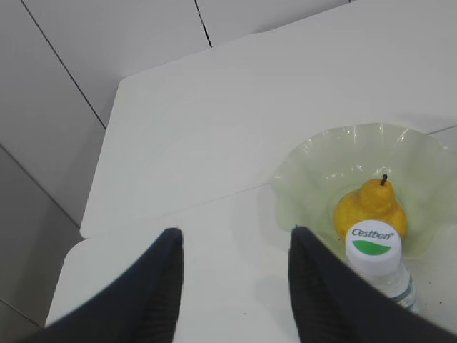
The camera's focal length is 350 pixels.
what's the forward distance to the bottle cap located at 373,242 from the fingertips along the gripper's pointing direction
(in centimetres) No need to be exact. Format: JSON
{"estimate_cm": 8}
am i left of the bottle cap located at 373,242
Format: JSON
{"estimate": true}
